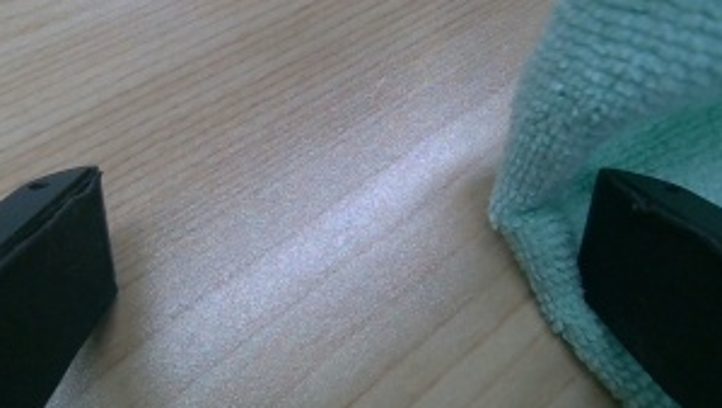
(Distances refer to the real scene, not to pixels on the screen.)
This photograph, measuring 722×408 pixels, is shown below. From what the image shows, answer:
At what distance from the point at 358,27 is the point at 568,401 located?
9.0 cm

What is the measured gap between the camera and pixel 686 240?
0.073 metres

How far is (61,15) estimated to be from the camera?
0.385ft

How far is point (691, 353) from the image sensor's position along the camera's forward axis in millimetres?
72

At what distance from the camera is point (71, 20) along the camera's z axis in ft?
0.384

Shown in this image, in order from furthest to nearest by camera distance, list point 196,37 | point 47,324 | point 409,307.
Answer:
point 196,37 > point 409,307 > point 47,324

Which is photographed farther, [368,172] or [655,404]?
[368,172]

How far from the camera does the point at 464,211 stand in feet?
0.356

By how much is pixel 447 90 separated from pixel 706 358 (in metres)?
0.072

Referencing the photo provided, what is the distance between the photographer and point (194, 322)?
93mm

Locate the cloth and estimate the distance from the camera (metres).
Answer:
(691, 66), 0.074 metres

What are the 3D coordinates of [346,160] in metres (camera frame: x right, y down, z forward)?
(-0.003, -0.009, 0.110)

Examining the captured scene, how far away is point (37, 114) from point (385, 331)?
8.6 cm

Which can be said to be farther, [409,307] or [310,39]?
[310,39]

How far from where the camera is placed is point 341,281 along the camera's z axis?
0.100m

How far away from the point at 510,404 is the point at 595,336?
0.060 feet

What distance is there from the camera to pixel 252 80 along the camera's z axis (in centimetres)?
11.6

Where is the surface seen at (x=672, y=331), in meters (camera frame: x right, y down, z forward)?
(0.042, 0.017, 0.075)
